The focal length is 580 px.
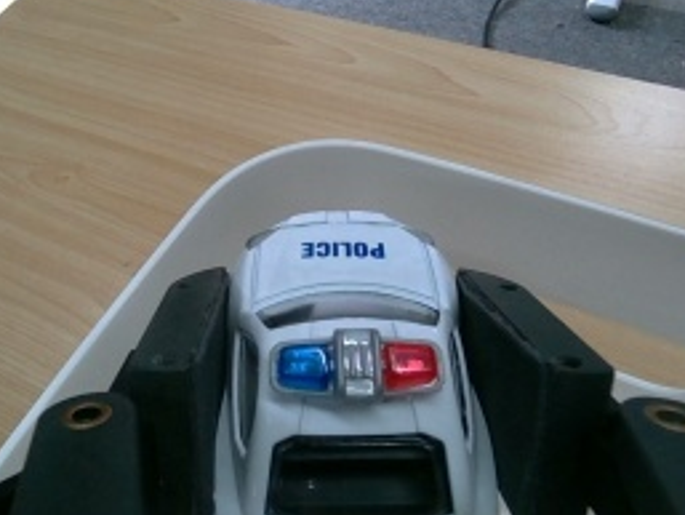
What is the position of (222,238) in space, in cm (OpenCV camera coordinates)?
(-3.1, -0.5, 14.6)

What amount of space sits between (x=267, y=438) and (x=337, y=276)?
0.084 ft

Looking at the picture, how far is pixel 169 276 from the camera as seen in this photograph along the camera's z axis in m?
0.132

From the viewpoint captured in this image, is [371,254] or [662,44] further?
[662,44]

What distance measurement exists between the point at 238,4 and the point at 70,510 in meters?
0.446

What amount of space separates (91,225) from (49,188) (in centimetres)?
4.5

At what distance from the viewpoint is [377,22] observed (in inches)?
57.05

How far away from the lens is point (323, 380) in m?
0.065

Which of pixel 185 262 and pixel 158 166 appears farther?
pixel 158 166

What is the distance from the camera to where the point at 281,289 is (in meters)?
0.078

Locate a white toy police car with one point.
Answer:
[347, 374]

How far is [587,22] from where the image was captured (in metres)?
1.421

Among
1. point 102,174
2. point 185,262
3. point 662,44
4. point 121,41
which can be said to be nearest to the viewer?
point 185,262

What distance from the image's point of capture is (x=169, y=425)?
6.7 centimetres

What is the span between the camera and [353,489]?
64 millimetres

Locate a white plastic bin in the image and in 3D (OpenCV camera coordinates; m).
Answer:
[662,284], at (0.074, 0.006, 0.141)

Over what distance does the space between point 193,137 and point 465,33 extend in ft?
3.970

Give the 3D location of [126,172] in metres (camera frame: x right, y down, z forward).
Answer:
(-0.131, -0.052, 0.344)

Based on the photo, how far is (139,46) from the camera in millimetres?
412
